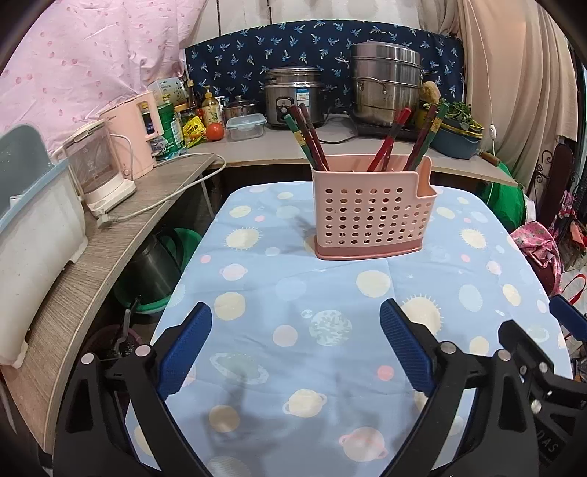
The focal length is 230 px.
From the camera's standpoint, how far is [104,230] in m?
0.342

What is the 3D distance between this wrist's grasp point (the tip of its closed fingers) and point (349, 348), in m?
0.152

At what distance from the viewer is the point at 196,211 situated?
0.689 metres

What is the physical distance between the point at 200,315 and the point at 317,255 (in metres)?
0.270

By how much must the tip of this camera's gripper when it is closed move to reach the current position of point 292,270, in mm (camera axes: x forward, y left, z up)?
(203, 3, -13)

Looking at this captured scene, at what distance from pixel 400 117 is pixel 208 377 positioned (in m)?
0.359

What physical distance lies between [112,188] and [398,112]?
903 mm

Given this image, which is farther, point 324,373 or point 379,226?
point 379,226

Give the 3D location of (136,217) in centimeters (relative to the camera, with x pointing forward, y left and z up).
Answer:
(36.7, 31.2, 4.2)

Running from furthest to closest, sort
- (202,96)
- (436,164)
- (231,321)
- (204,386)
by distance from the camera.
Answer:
(202,96) > (436,164) > (231,321) > (204,386)

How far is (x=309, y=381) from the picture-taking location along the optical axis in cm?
20.7

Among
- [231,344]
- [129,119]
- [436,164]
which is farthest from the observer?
[436,164]

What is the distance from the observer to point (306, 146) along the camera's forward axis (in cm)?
23.6

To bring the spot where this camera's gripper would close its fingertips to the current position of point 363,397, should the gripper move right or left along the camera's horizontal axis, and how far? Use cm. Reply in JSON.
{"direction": "right", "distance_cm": 7.2}

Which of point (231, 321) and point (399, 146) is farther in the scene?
point (399, 146)

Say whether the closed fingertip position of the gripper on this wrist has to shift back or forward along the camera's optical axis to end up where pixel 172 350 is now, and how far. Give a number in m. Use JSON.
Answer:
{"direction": "back", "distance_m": 0.065}

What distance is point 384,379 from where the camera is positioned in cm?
19.6

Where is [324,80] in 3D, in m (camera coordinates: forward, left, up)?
(0.900, -0.149, 0.766)

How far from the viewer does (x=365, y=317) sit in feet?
0.854

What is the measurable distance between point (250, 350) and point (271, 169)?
1.719 feet

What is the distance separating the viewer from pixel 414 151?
0.235m

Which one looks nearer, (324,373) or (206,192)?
(324,373)

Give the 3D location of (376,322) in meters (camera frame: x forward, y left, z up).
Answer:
(0.253, -0.103, -0.105)

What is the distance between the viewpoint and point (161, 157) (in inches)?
26.24

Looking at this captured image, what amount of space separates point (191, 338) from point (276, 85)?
0.866 m

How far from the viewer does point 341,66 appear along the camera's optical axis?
82.6 centimetres

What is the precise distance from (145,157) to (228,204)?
1.109 ft
